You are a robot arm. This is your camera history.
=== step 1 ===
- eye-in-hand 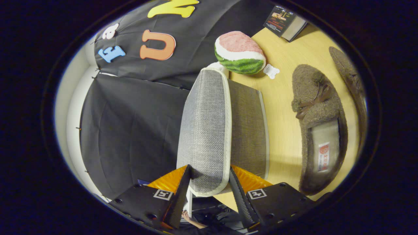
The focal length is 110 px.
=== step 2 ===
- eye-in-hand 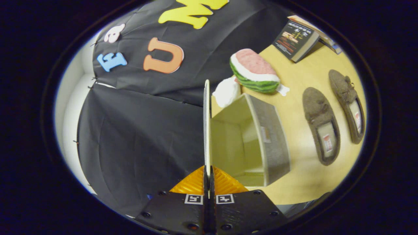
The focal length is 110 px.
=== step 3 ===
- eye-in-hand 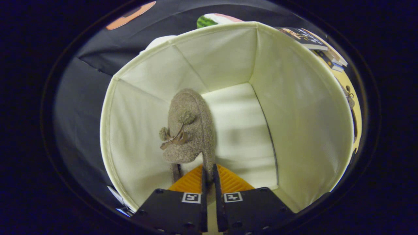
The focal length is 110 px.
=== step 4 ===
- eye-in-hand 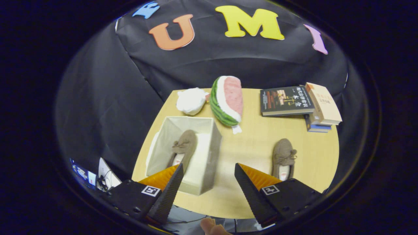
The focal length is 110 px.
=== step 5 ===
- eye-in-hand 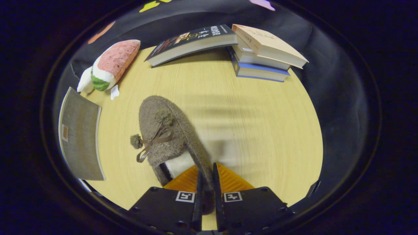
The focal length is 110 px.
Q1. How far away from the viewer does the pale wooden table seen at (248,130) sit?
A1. ~18.5 cm

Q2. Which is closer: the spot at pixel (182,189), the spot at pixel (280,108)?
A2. the spot at pixel (182,189)

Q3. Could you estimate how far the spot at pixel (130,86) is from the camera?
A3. ~22.4 cm

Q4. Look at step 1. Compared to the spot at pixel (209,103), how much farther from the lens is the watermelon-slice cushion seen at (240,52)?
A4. ~7.2 cm

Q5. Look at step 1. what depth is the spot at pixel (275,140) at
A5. ~21.3 cm

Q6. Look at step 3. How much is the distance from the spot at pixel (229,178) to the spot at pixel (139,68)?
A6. ~19.0 cm

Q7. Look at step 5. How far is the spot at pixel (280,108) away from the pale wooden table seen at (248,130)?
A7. ~11.1 cm

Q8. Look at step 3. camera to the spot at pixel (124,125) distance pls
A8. ~9.8 cm

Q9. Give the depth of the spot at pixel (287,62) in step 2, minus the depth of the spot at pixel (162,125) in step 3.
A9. 11.9 cm

